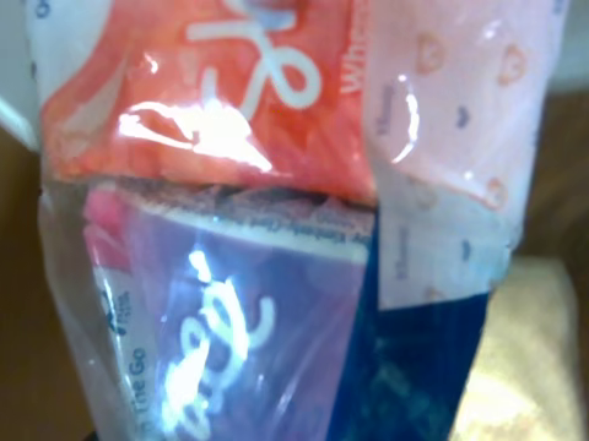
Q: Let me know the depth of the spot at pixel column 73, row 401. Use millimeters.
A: ~358 millimeters.
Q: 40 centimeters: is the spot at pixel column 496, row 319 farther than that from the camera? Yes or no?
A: No.
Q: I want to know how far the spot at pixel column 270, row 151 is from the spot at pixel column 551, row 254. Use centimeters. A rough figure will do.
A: ~29 centimeters.
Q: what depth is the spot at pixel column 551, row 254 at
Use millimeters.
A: ~339 millimeters.
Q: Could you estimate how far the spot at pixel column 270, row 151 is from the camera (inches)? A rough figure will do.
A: ~7 inches.
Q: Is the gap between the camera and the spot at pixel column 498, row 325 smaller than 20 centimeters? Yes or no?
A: No.
